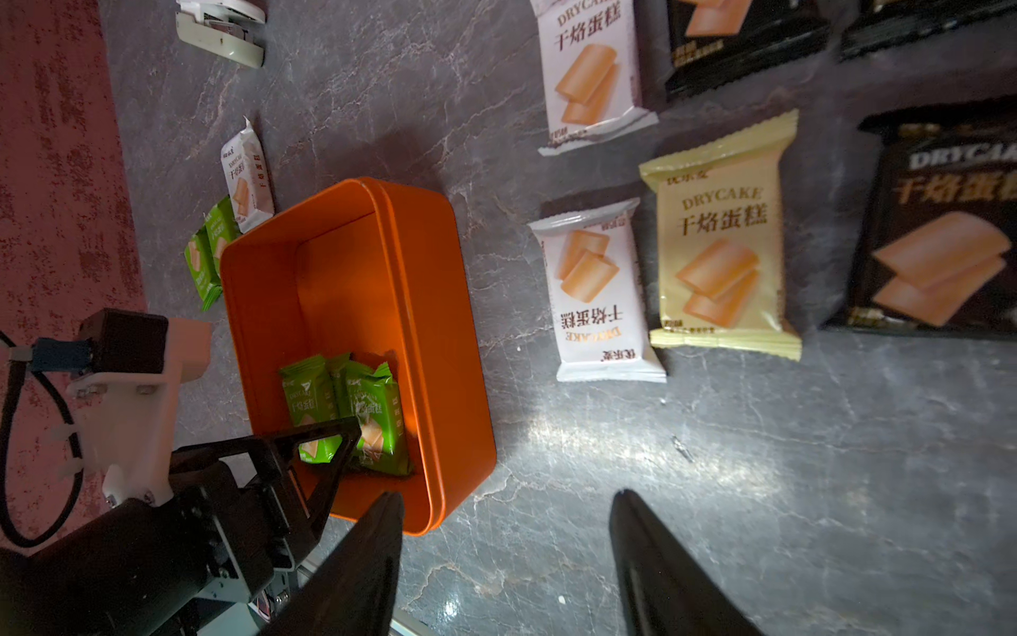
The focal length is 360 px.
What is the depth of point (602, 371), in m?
0.18
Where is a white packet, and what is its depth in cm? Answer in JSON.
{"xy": [588, 244], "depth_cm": 17.4}
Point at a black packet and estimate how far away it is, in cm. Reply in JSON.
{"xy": [732, 38], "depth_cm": 13.6}
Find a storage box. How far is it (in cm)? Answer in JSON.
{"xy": [347, 274], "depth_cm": 28.8}
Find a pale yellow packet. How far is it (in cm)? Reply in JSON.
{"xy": [715, 184], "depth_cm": 14.4}
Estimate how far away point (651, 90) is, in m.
0.16
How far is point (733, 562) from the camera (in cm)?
17.2
